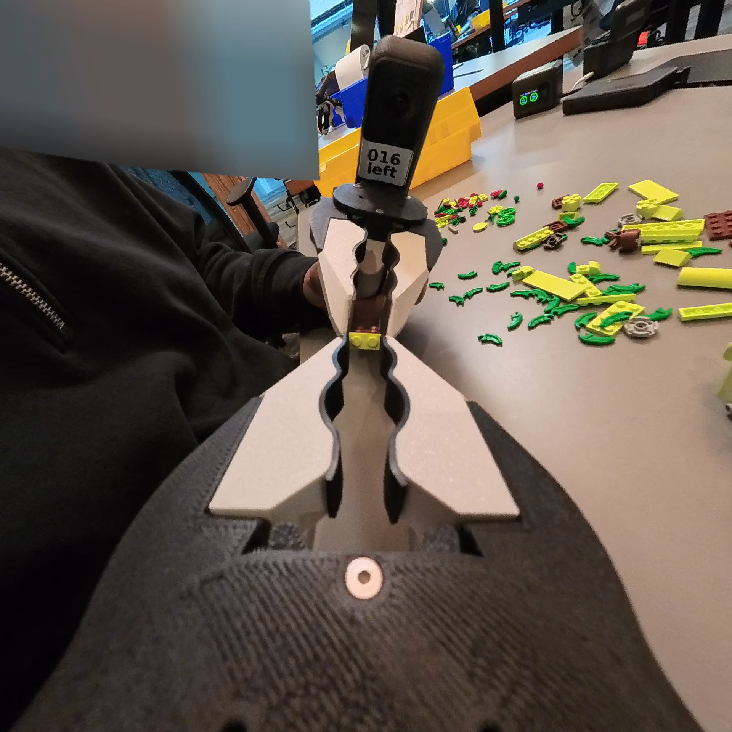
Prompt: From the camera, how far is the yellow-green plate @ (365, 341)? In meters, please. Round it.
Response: Around 0.15 meters.

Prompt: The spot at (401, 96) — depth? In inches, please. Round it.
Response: Around 7 inches.

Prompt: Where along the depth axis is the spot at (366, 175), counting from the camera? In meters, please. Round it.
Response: Around 0.24 meters.

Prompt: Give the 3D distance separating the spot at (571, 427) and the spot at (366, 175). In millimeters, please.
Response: Around 229 millimeters.

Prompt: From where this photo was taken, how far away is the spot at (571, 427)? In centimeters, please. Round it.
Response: Around 17 centimeters.

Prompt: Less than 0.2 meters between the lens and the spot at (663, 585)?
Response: Yes.

